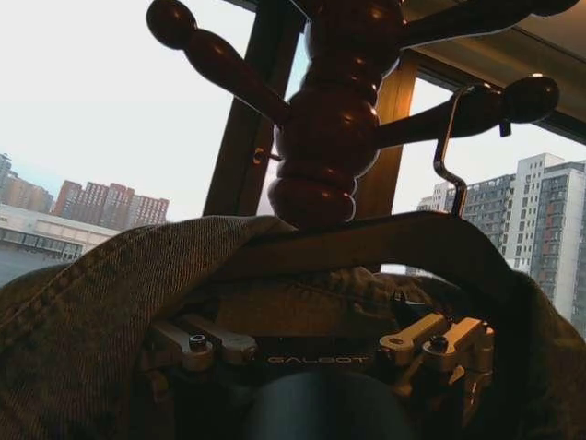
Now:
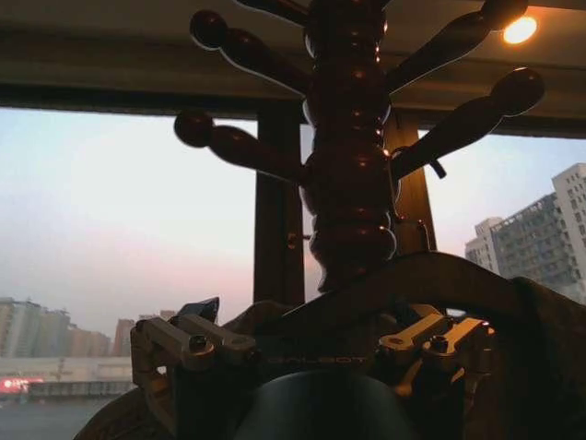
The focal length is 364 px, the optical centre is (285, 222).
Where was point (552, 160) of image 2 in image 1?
[524, 144]
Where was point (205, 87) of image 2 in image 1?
out of view
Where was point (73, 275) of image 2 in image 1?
[18, 121]
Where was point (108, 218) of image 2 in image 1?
[67, 68]
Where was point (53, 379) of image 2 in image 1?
out of view
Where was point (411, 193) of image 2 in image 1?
hidden
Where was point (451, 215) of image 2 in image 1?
[418, 168]
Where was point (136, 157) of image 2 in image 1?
[111, 5]
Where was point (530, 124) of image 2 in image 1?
hidden
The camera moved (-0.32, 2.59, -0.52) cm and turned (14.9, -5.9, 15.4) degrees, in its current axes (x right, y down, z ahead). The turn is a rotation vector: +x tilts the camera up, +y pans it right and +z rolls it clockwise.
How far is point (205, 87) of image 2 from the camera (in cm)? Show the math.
Match in image 1: out of view, so can't triangulate
Estimated depth ≈ 147.7 cm
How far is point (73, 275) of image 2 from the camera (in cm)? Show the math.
Match in image 1: (18, 121)
Lens distortion: small
Without the rotation = (18, 121) rotated by (-14.9, 5.9, -15.4) degrees = (71, 284)
Shift in y = 284 − 275 = 9 px, too small to triangulate
Estimated depth ≈ 129.6 cm
